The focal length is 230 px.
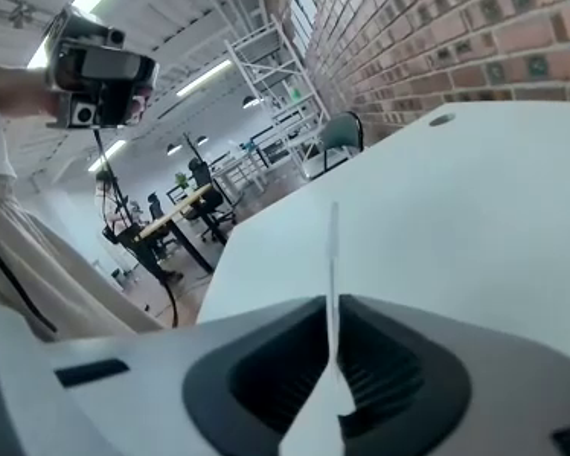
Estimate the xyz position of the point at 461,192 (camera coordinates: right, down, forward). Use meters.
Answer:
(0.187, -0.031, 0.198)

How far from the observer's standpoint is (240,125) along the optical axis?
4.04 meters

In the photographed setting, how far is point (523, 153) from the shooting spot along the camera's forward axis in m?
0.16

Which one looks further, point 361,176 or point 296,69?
point 296,69

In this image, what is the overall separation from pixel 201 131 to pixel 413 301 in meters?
4.64

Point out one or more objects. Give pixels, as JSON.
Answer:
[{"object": "thin white card", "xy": [336, 246]}]

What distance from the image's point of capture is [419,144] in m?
0.34

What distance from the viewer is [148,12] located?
1.92 meters

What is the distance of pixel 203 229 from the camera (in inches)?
157.47

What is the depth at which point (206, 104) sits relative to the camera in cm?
381.2

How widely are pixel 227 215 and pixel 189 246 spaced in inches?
56.01

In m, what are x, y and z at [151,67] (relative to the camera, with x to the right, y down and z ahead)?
(-0.138, -0.146, 0.181)

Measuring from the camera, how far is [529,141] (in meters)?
0.16

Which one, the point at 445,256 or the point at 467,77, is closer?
the point at 445,256

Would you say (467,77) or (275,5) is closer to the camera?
(467,77)

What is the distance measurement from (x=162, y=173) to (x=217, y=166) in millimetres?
1145

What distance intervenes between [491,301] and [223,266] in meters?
0.38

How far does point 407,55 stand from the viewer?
48.9 centimetres
